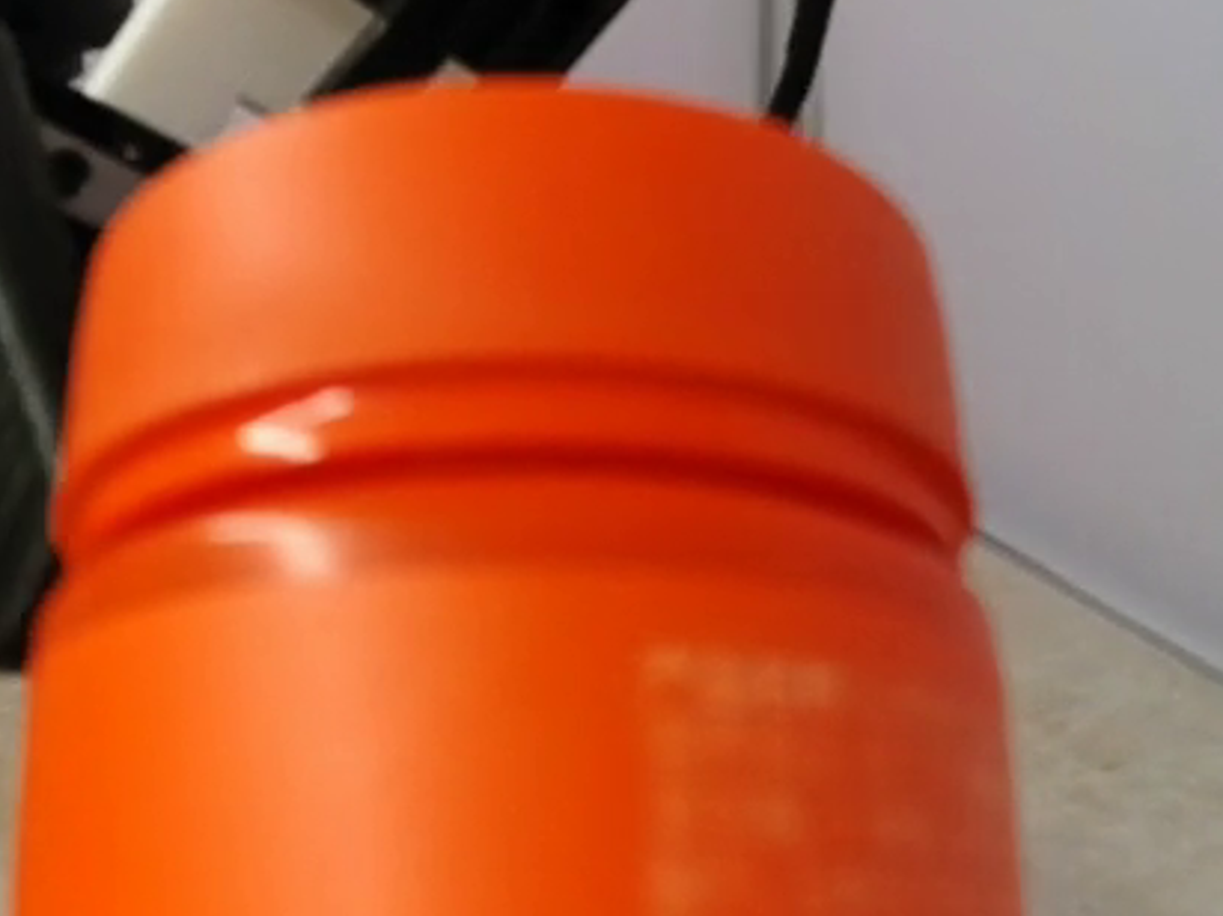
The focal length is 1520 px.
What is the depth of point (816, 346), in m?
0.066
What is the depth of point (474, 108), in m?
0.067
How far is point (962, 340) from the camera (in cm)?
85.9
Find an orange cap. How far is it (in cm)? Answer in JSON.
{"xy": [492, 221], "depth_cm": 6.4}
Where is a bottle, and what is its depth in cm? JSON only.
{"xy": [519, 712], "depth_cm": 5.4}
